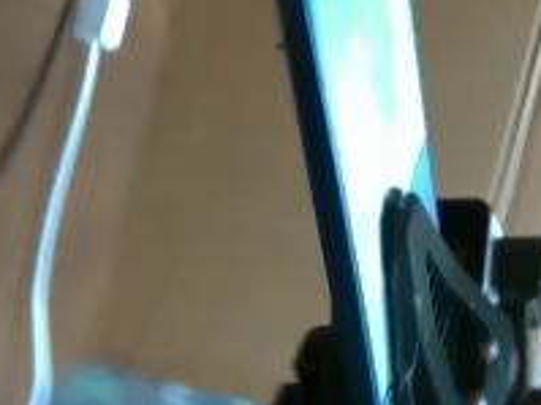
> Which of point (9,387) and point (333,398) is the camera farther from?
point (9,387)
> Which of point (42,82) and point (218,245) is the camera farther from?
point (218,245)
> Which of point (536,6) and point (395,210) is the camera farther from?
point (536,6)
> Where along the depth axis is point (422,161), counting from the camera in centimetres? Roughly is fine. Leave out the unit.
25
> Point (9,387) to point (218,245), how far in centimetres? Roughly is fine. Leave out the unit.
38
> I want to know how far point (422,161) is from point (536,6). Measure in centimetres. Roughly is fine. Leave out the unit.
86
